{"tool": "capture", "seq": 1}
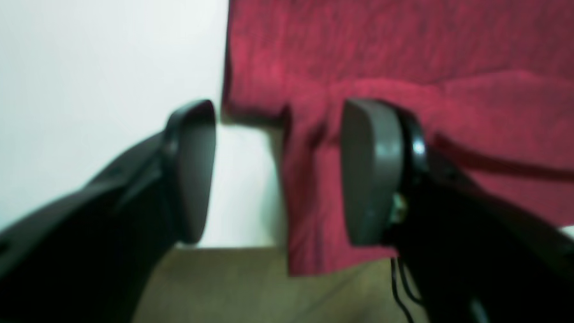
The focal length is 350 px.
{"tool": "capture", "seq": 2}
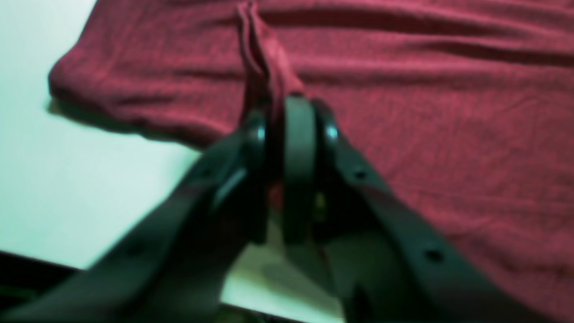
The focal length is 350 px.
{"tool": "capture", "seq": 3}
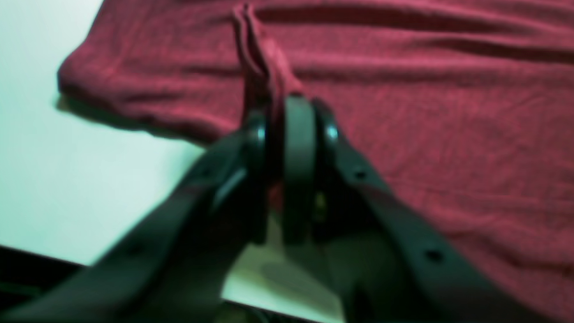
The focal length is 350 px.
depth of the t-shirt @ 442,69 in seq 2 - 230mm
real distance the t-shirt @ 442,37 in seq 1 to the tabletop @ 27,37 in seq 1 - 160mm
